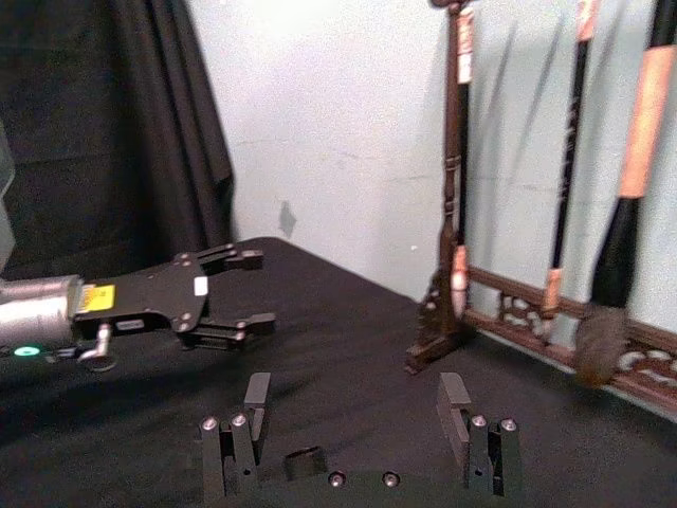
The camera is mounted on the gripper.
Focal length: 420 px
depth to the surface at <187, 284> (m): 0.34
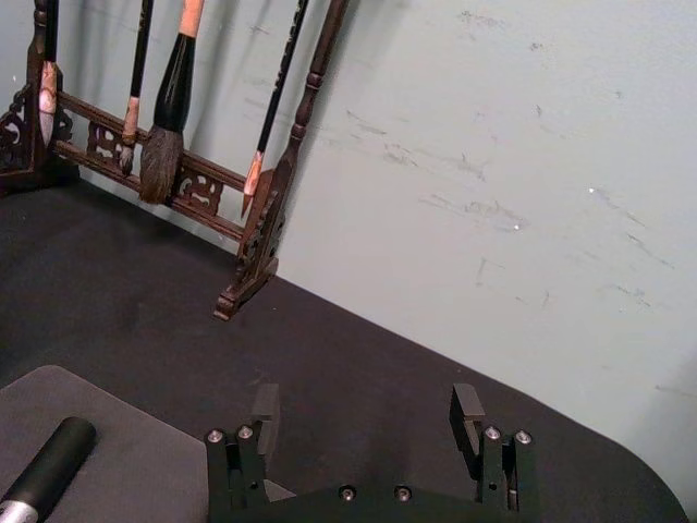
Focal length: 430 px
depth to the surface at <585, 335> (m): 0.39
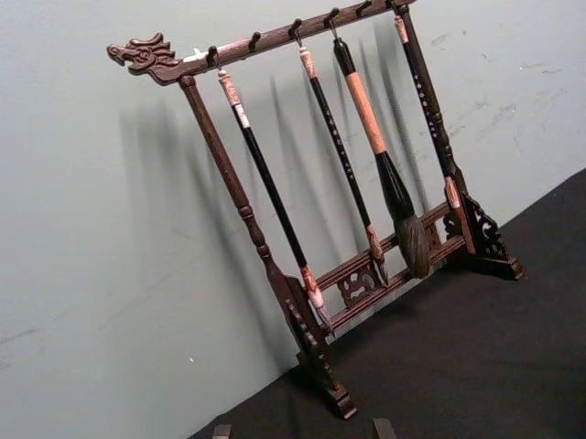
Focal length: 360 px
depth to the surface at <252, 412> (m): 0.45
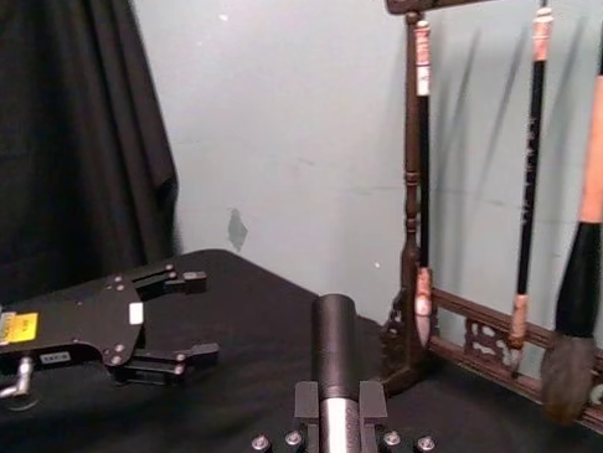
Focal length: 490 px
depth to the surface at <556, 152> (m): 0.36
